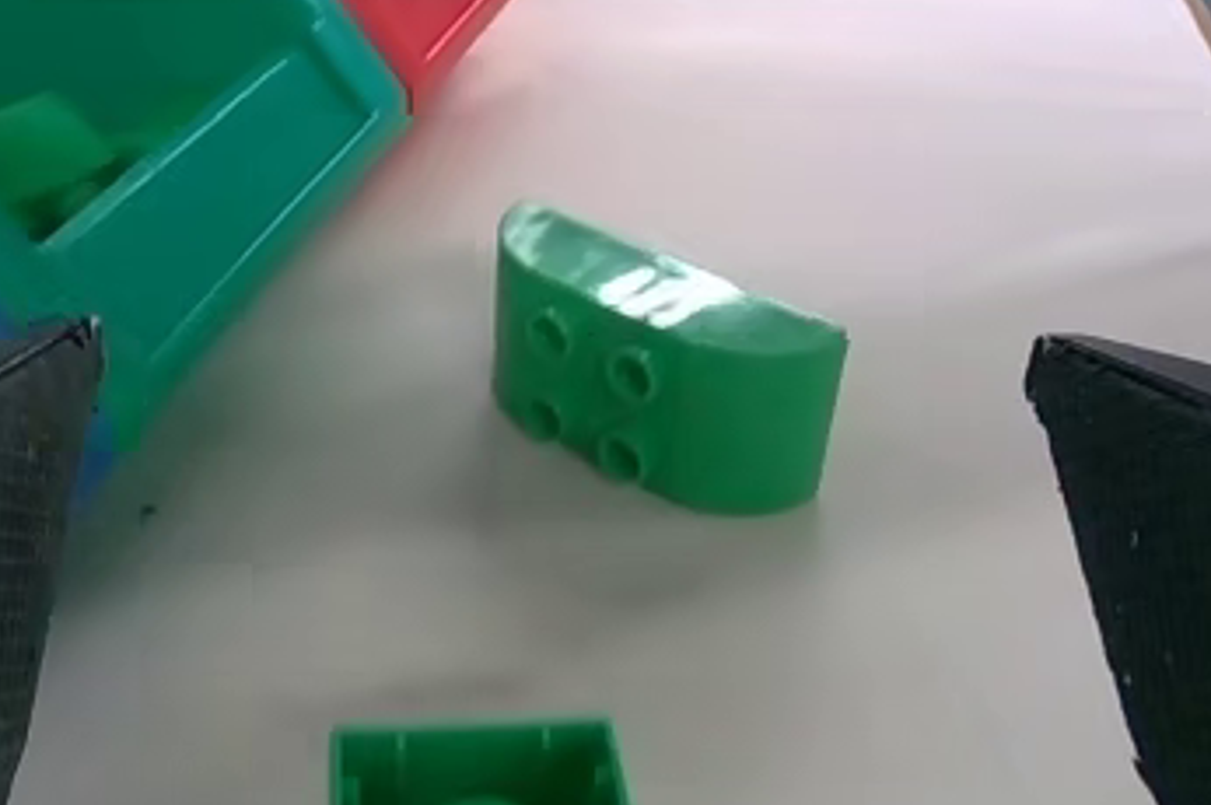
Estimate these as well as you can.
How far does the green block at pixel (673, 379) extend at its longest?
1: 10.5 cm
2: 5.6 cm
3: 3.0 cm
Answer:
2
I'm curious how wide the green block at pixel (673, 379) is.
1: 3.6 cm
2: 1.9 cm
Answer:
1
